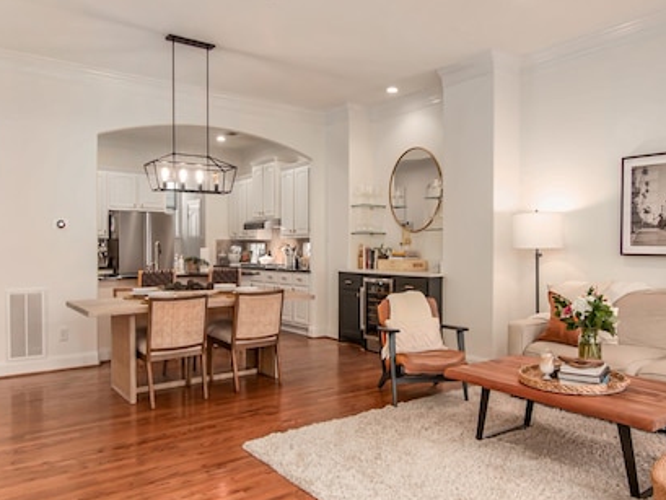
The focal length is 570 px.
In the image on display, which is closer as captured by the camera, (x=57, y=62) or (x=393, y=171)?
(x=57, y=62)

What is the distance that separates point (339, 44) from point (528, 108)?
1.93m

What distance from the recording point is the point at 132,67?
5.95m

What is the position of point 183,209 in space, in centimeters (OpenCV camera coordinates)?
(-273, -73, 1074)

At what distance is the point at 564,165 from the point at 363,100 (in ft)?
9.29

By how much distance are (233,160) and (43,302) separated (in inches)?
212

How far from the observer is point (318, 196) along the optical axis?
305 inches

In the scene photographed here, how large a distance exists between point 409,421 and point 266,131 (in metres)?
4.50

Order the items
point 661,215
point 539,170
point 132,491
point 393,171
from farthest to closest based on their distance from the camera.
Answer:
point 393,171 > point 539,170 > point 661,215 > point 132,491

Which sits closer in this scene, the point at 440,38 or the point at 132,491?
the point at 132,491

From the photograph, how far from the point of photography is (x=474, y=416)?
4023 mm

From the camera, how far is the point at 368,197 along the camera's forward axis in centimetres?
732

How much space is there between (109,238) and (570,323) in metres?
8.15

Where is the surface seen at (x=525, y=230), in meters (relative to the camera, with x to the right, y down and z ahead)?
(1.72, -0.17, 4.99)

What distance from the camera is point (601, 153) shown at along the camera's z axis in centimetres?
491

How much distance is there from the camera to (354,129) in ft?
24.3

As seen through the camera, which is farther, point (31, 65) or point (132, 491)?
point (31, 65)

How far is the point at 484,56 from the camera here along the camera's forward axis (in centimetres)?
541

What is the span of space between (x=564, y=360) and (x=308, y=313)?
15.7 ft

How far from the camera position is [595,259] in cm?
491

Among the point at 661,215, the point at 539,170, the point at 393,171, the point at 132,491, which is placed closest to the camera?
the point at 132,491

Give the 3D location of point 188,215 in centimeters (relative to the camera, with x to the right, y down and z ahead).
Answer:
(-264, -61, 1069)

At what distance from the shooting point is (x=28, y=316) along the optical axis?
18.8 feet
